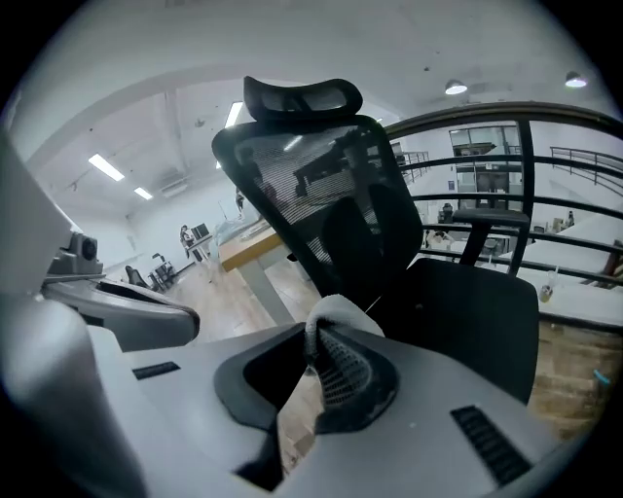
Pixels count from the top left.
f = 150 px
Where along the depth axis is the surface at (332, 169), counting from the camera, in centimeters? Roughly 31.5 centimeters from the viewpoint.
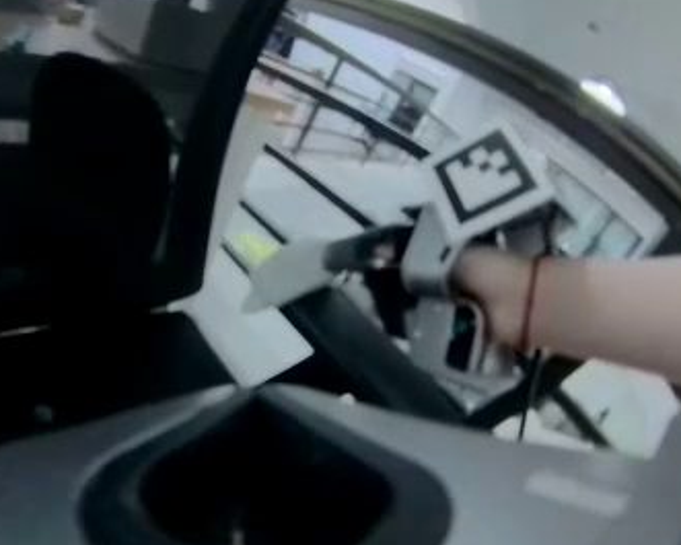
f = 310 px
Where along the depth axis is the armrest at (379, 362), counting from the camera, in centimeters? Roughly 30.4 centimeters from the viewpoint.
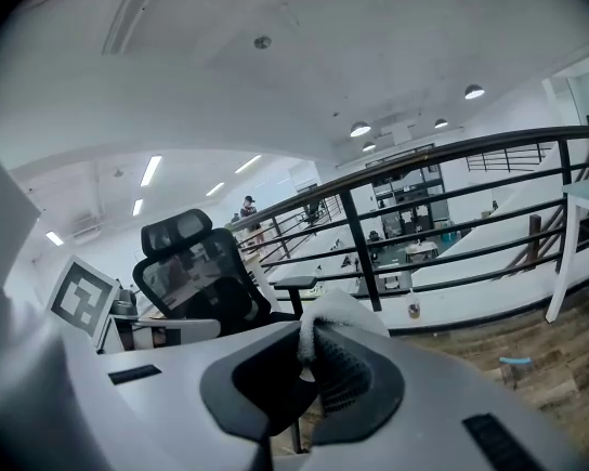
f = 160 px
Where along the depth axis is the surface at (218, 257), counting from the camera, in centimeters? Roughly 81.1 centimeters from the viewpoint.
